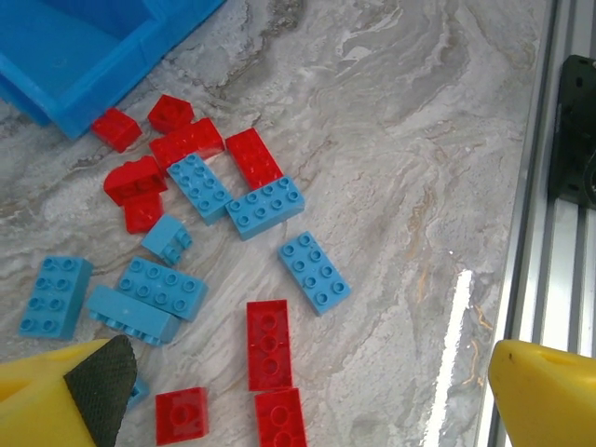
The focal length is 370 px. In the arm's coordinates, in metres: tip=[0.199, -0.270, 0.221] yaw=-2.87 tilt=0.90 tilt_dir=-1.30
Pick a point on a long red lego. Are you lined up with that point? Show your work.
Long red lego: pixel (268, 342)
Where the gripper would land if lowered vertically: (307, 389)
Gap right in the picture ≈ -0.029 m
Gap up in the picture ≈ 0.032 m
Picture right, in the arm's axes = (cos(yaw), sin(yaw)) = (cos(-2.87), sin(-2.87)) = (-0.963, -0.268)
Picture up, in the arm's axes = (-sin(yaw), cos(yaw)) = (0.268, -0.963)
Move = gap right × picture right + gap up × picture up = -0.029 × (-0.963, -0.268) + 0.032 × (0.268, -0.963) = (0.037, -0.023) m
Target = tip + move = (0.199, -0.270) + (0.037, -0.023) = (0.236, -0.293) m
Distance to move = √(0.037² + (-0.023)²) = 0.044 m
Lined up (within 0.02 m)? 0.044 ≥ 0.02, so no
